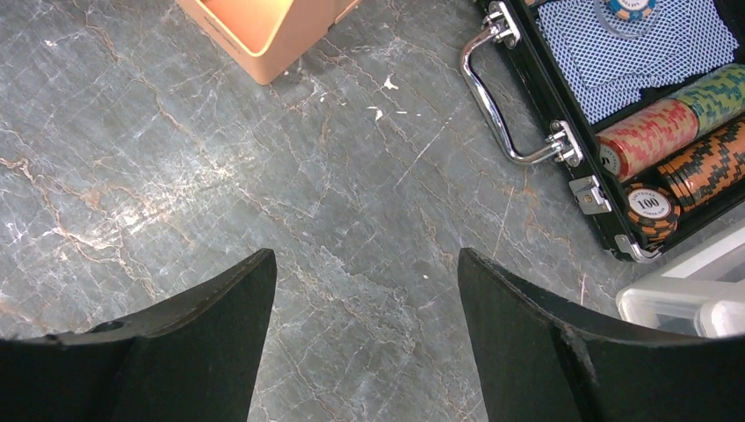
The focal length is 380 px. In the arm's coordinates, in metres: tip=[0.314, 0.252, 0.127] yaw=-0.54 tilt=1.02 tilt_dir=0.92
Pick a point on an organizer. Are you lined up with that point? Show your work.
Organizer: at (570, 147)
Going straight down, the gripper lands at: (337, 256)
Error right in the picture ≈ 0.159 m
Error up in the picture ≈ 0.075 m
Picture right, in the arm's axes = (cos(yaw), sin(yaw)) = (cos(-0.54), sin(-0.54)) = (0.858, -0.514)
Picture up, in the arm's axes = (-sin(yaw), cos(yaw)) = (0.514, 0.858)
Move = error right × picture right + error up × picture up = 0.159 × (0.858, -0.514) + 0.075 × (0.514, 0.858) = (0.175, -0.017) m
New position = tip + move = (0.314, 0.252) + (0.175, -0.017) = (0.489, 0.235) m
Distance to move = √(0.175² + (-0.017)²) = 0.176 m
Lined up (within 0.02 m)? 0.176 ≥ 0.02, so no
